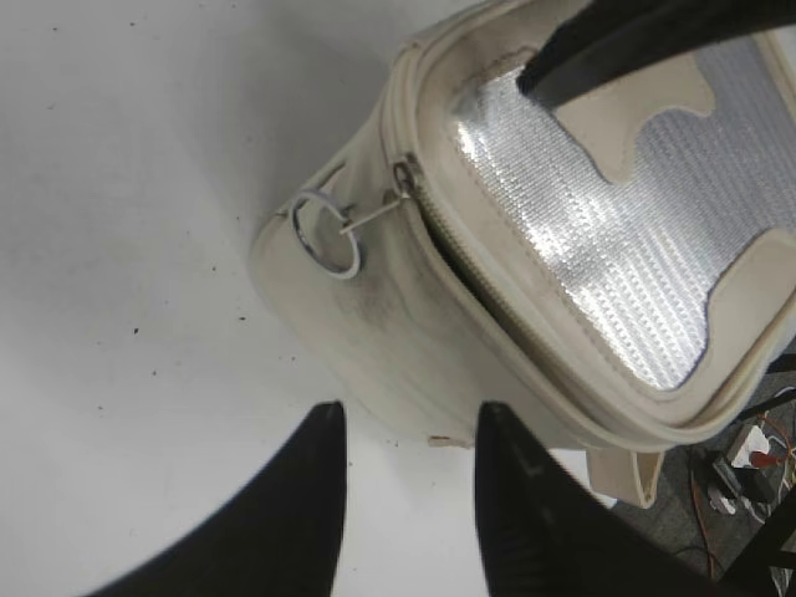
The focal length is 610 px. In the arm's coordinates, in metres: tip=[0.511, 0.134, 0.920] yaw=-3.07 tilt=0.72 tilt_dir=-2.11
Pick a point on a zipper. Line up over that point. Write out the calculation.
Zipper: pixel (479, 280)
Where the gripper would land: (232, 427)
Error right in the image ≈ 0.030 m
Error up in the image ≈ 0.042 m
Image right, in the arm's axes = (cos(yaw), sin(yaw)) = (cos(-3.07), sin(-3.07)) = (-0.997, -0.072)
Image up, in the arm's axes = (-sin(yaw), cos(yaw)) = (0.072, -0.997)
Move = error right * image right + error up * image up = 0.030 * (-0.997, -0.072) + 0.042 * (0.072, -0.997) = (-0.027, -0.044) m
Target = tip + move = (0.511, 0.134) + (-0.027, -0.044) = (0.484, 0.090) m
Length of the move = sqrt((-0.027)^2 + (-0.044)^2) = 0.052 m
Lined up before the move (within 0.02 m)? 0.052 >= 0.02, so no
